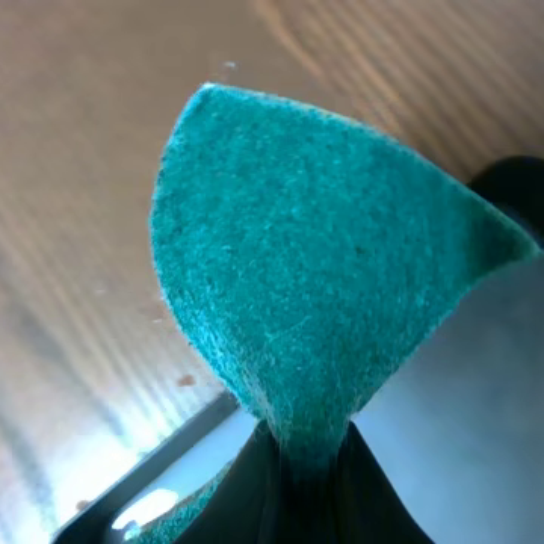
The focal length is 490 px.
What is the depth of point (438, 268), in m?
0.085
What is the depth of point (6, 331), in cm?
24.0
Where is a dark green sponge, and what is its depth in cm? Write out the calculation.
Position in the image: (324, 242)
Opposite edges: (195, 346), (395, 142)
Apparent span = √((395 − 195)² + (346 − 142)²) = 286 px
Real span ≈ 5.1 cm
Depth = focal length × real span / apparent span = 490 × 5.1 / 286 = 8.7 cm
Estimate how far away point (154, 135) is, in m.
0.251
